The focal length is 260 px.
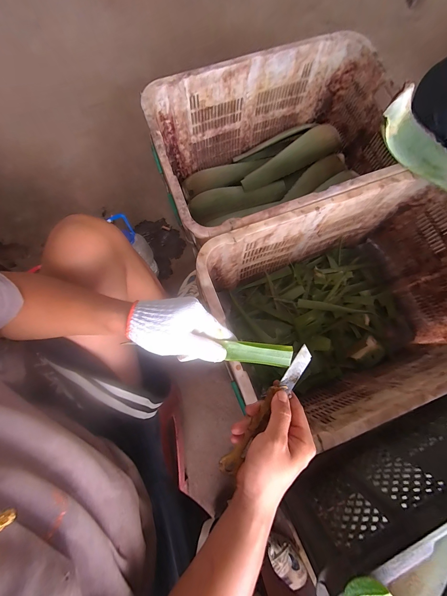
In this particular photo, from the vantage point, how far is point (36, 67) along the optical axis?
1136 millimetres

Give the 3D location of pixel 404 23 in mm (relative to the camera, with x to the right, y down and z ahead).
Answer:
(984, -1498, 1395)

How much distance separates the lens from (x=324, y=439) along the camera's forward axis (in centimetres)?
47.7

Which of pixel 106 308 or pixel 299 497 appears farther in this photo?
pixel 299 497

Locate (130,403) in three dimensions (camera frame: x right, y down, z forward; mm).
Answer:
(-160, 181, 439)

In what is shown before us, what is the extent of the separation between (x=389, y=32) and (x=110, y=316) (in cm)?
203.9

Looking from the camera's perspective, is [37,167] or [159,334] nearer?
[159,334]

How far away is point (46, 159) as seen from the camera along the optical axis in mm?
1055

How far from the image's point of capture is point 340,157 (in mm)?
938

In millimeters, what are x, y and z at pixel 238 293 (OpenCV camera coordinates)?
(52, -15, 904)

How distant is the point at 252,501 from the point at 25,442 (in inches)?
9.22

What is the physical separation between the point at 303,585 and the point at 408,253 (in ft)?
3.29

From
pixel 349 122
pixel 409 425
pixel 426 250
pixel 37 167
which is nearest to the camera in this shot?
pixel 409 425

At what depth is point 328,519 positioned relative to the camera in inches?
15.59

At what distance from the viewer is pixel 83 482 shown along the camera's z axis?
28.4 centimetres

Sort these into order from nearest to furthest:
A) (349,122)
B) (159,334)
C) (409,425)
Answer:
(159,334), (409,425), (349,122)

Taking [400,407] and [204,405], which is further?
[204,405]

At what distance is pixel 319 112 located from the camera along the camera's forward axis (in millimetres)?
964

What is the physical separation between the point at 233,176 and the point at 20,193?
32.54 inches

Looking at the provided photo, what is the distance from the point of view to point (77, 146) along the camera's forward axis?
1.06m

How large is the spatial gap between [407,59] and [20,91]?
181.9cm

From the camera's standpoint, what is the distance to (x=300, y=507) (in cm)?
46.0

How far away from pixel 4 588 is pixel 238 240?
1.799 ft
